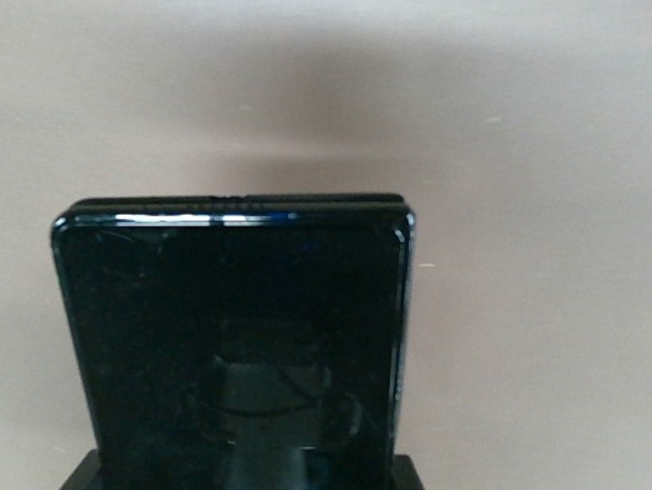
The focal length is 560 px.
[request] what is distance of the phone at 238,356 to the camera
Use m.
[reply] I'd say 0.120 meters.
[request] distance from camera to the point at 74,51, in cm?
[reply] Somewhere near 20.0 centimeters.
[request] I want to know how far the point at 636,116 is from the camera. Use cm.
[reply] Roughly 20.5 centimeters from the viewpoint.
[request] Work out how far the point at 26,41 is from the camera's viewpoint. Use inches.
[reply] 7.8 inches.
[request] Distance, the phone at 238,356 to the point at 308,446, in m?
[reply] Looks like 0.029 meters.
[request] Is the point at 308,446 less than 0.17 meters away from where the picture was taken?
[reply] Yes
